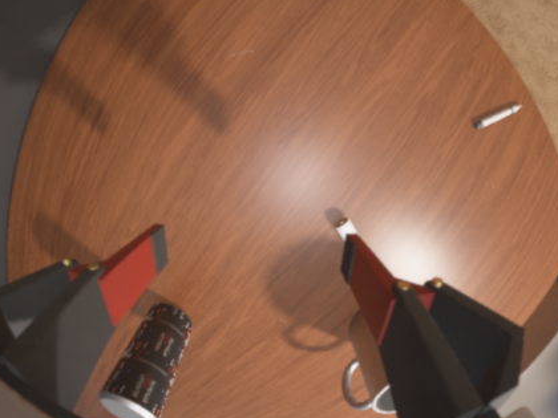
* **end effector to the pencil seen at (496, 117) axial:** 8 centimeters
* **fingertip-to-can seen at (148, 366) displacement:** left 9 centimeters, then down 12 centimeters, then back 0 centimeters
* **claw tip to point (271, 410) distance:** 37 centimeters
